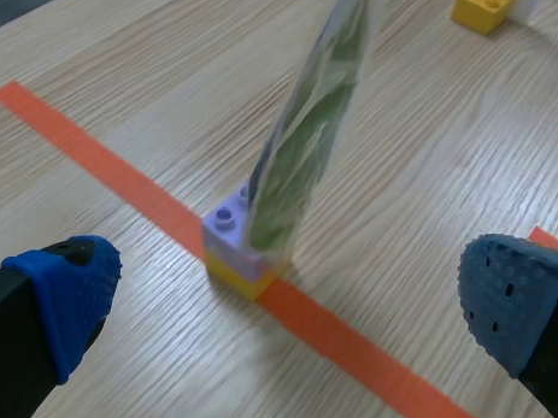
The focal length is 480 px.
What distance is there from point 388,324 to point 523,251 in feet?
0.459

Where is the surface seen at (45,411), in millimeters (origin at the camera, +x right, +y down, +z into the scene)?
(-101, 87, 192)

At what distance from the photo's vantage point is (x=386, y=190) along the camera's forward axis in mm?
277

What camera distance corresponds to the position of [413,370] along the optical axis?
0.213 meters

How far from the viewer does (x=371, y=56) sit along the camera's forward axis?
0.354 m

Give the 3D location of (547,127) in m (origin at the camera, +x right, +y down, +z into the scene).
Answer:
(0.173, -0.053, 0.317)

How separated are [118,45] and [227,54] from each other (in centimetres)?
8.1

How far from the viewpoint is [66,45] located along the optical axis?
347mm

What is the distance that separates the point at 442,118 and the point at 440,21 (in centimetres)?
11.5

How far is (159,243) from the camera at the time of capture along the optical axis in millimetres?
247

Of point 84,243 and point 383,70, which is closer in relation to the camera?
point 84,243

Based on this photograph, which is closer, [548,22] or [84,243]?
[84,243]

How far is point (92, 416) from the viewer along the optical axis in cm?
19.2

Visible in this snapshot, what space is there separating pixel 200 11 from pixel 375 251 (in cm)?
24.8

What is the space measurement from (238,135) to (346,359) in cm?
15.3

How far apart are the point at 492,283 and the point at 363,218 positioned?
162 mm

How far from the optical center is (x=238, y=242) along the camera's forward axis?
0.201m

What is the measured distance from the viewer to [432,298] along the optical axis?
9.28 inches

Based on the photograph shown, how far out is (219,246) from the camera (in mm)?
209

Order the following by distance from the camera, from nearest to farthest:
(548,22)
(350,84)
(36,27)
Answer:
(350,84) < (36,27) < (548,22)

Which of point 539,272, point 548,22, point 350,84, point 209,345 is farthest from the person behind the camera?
point 548,22

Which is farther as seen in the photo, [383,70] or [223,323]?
[383,70]

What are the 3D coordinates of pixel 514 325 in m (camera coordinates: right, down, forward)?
(0.047, 0.024, 0.097)
